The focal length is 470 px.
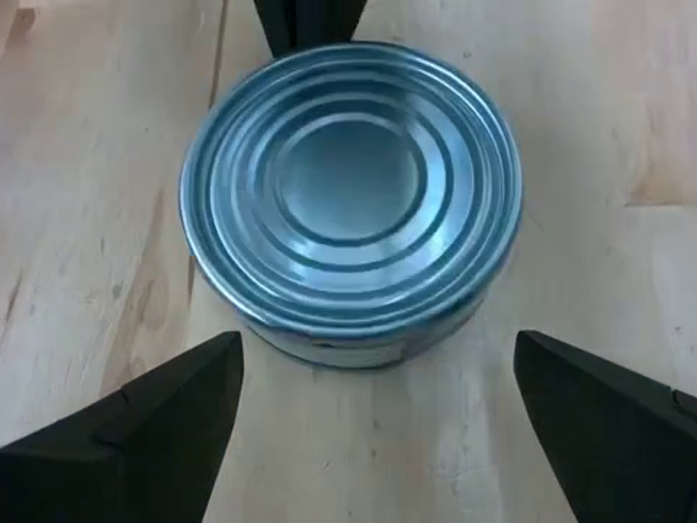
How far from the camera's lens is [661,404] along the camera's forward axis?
0.231 feet

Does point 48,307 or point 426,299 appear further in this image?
point 48,307

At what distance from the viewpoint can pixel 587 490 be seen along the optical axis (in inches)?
3.25

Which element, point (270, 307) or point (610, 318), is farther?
point (610, 318)

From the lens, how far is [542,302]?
0.422 ft

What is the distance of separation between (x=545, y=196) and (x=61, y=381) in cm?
14.8

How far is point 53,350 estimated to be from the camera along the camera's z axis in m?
0.129

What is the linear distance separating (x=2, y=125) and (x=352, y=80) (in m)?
0.132

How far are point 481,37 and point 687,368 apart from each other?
0.403 ft

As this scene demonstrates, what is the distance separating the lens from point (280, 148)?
10.9 centimetres

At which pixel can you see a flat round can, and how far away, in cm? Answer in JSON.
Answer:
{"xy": [353, 196], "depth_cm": 10.4}

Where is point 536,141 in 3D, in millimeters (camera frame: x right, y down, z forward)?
(59, -38, 149)

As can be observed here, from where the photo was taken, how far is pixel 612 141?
0.148 metres

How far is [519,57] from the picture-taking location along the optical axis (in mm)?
162

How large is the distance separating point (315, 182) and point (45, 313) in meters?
0.091

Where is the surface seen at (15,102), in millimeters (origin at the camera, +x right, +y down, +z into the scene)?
(-120, -57, 166)

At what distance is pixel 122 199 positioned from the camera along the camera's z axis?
0.147 metres
